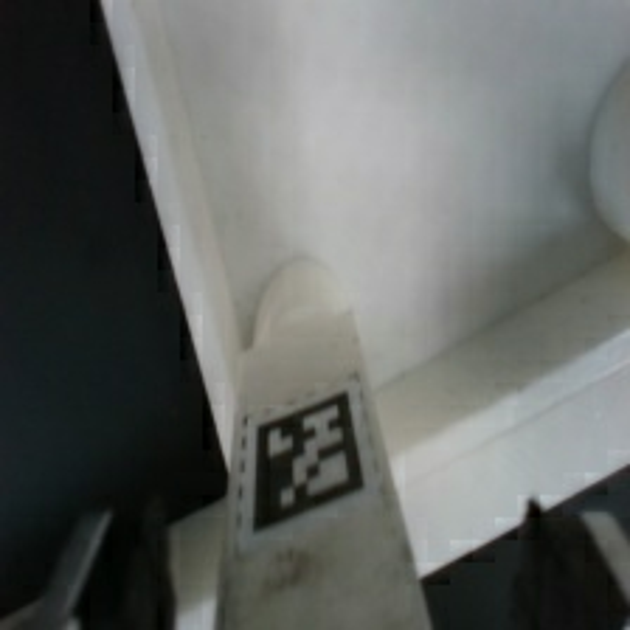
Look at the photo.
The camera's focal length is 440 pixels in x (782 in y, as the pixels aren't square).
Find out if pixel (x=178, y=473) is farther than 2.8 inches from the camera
yep
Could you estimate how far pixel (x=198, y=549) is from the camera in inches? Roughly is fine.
around 6 inches
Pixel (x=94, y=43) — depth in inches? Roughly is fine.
around 5 inches
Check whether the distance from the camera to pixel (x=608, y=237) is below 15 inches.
yep
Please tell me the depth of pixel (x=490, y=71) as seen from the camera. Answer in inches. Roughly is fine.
around 6 inches
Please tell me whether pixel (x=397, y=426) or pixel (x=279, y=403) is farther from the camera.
pixel (x=397, y=426)
